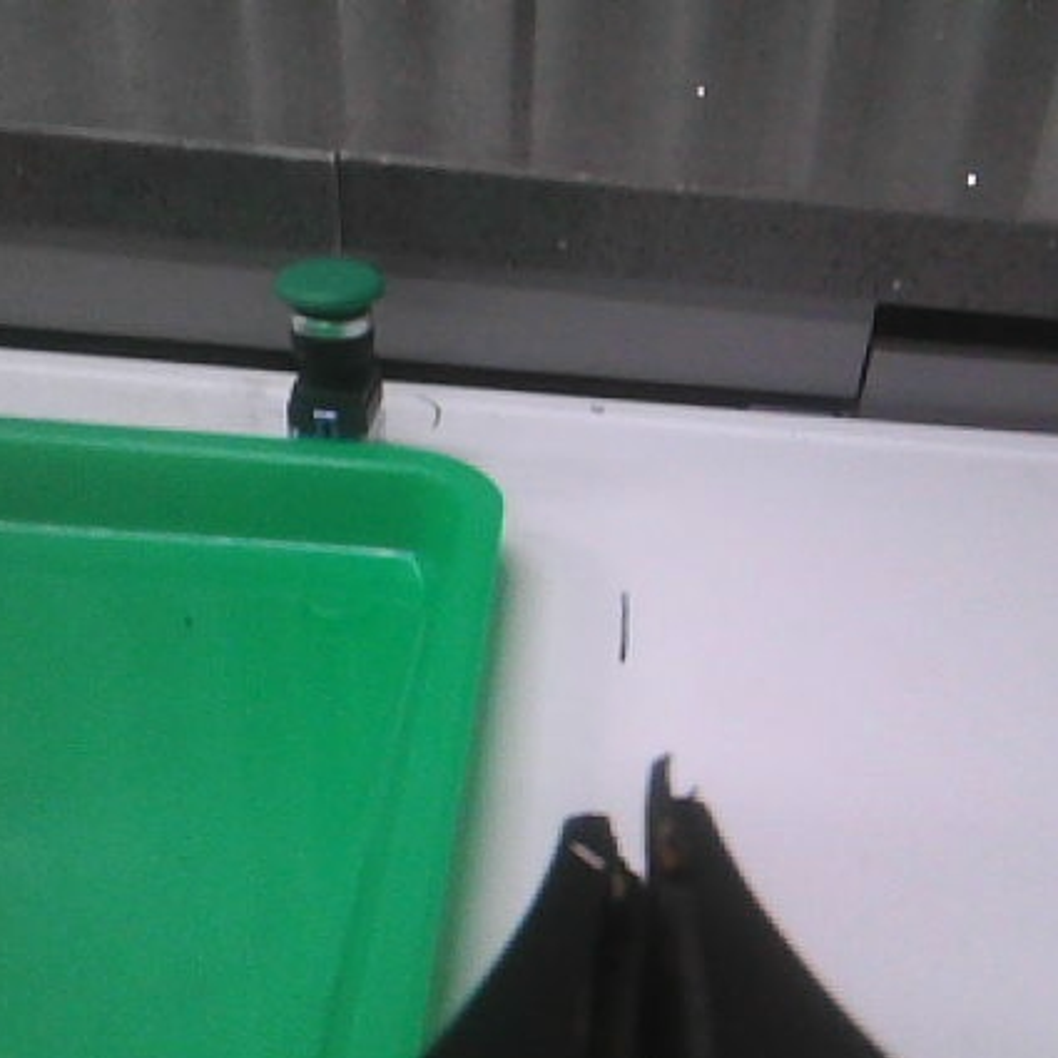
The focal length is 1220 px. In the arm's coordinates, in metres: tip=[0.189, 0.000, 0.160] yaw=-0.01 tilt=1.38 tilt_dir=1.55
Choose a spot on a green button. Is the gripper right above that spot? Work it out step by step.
Green button: pixel (329, 287)
Going straight down, the gripper lands: below the picture
Error right in the picture ≈ -0.101 m
Error up in the picture ≈ 0.326 m
Picture right, in the arm's axes = (cos(yaw), sin(yaw)) = (cos(-0.01), sin(-0.01)) = (1.000, -0.010)
Picture up, in the arm's axes = (-sin(yaw), cos(yaw)) = (0.010, 1.000)
Move = error right * picture right + error up * picture up = -0.101 * (1.000, -0.010) + 0.326 * (0.010, 1.000) = (-0.098, 0.327) m
New position = tip + move = (0.189, 0.000) + (-0.098, 0.327) = (0.091, 0.327) m
Length of the move = sqrt((-0.098)^2 + 0.327^2) = 0.341 m
Lined up (within 0.02 m)? 0.341 >= 0.02, so no
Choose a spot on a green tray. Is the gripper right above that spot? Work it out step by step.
Green tray: pixel (158, 673)
Going straight down, the gripper lands: below the picture
Error right in the picture ≈ -0.133 m
Error up in the picture ≈ 0.206 m
Picture right, in the arm's axes = (cos(yaw), sin(yaw)) = (cos(-0.01), sin(-0.01)) = (1.000, -0.010)
Picture up, in the arm's axes = (-sin(yaw), cos(yaw)) = (0.010, 1.000)
Move = error right * picture right + error up * picture up = -0.133 * (1.000, -0.010) + 0.206 * (0.010, 1.000) = (-0.131, 0.207) m
New position = tip + move = (0.189, 0.000) + (-0.131, 0.207) = (0.058, 0.207) m
Length of the move = sqrt((-0.131)^2 + 0.207^2) = 0.245 m
Lined up (within 0.02 m)? 0.245 >= 0.02, so no
